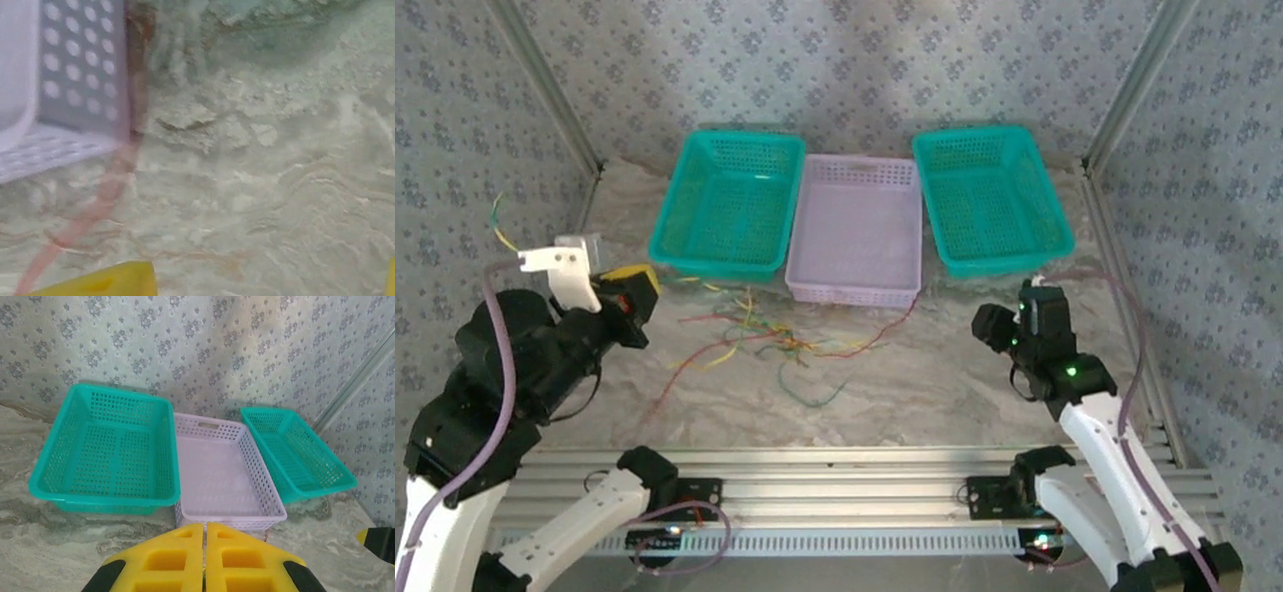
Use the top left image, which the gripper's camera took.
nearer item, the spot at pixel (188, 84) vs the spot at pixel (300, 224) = The spot at pixel (300, 224).
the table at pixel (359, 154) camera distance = 219 mm.
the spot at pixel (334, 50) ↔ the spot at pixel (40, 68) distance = 146 mm.
